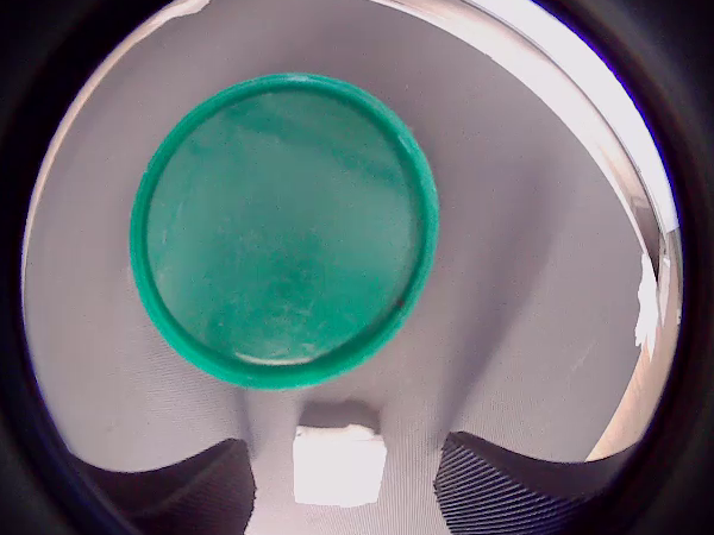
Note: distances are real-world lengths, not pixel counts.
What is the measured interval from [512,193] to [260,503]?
13.2cm

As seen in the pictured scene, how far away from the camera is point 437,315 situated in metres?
0.086

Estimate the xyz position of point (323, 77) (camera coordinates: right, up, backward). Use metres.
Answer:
(-0.010, 0.055, -0.080)

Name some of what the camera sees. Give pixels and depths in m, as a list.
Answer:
- white terminal (340, 464): 0.073 m
- green lid (283, 230): 0.081 m

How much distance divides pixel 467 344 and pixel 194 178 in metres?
0.088

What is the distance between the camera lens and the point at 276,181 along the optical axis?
0.267ft

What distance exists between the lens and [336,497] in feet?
0.239

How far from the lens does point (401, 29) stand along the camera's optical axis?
0.089 meters

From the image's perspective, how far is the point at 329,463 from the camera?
73 mm

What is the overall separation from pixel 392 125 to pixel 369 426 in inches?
3.18

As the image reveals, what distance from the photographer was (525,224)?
8.9 cm

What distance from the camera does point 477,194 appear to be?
3.45 inches

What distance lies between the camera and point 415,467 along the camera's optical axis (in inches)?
3.30

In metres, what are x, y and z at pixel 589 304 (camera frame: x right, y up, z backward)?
(0.086, -0.013, -0.091)
